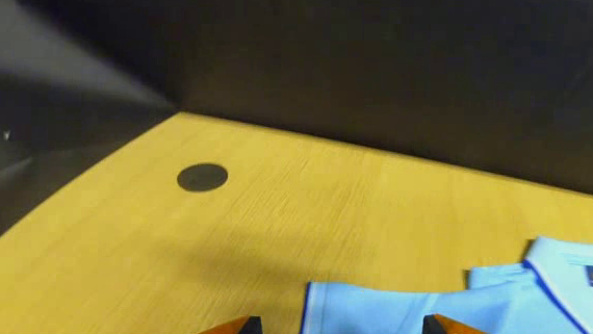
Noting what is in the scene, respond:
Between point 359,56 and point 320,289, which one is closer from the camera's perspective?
point 320,289

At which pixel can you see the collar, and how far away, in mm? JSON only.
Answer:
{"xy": [582, 275], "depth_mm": 195}

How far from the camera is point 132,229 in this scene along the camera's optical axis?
0.818 ft

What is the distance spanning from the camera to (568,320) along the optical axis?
0.159 metres

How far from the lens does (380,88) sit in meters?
0.301

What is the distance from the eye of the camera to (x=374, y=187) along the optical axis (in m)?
0.308

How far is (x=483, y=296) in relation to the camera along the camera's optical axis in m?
0.197

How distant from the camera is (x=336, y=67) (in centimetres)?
29.6

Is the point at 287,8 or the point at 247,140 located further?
the point at 247,140

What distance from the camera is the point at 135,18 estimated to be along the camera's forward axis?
11.85 inches

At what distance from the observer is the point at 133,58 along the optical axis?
353 millimetres

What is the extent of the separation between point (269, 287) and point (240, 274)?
2.4cm

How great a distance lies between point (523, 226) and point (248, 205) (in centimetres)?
26.0

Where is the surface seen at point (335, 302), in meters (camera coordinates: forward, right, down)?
(0.201, 0.023, 0.101)

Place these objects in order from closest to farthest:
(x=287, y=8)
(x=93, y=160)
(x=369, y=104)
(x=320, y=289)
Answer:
1. (x=320, y=289)
2. (x=287, y=8)
3. (x=369, y=104)
4. (x=93, y=160)

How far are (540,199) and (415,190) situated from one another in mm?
155

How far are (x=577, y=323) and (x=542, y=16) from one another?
27.8 centimetres

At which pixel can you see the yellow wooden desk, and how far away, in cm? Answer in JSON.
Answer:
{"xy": [129, 249], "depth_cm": 23.1}

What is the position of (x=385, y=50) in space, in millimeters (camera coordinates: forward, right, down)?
(265, 74, -116)
